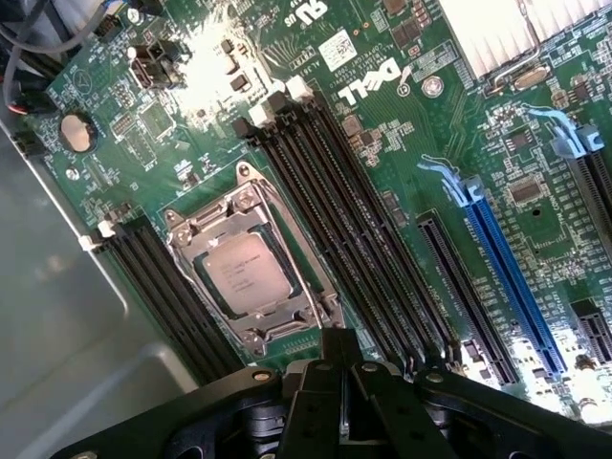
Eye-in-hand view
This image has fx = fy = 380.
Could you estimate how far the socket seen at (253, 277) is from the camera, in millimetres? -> ~198 mm
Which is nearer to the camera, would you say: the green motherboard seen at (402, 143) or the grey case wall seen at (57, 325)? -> the green motherboard
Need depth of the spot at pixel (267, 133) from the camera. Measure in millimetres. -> ~162 mm
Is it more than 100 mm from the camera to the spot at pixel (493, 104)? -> yes
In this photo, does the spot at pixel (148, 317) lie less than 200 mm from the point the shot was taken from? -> no
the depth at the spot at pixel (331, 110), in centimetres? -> ~16 cm
